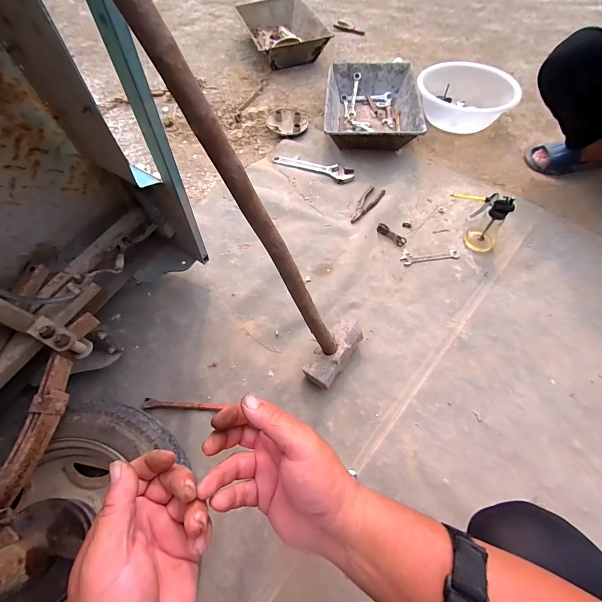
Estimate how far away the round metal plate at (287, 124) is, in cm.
119.9
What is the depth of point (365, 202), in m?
0.96
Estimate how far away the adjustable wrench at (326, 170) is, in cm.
107.4
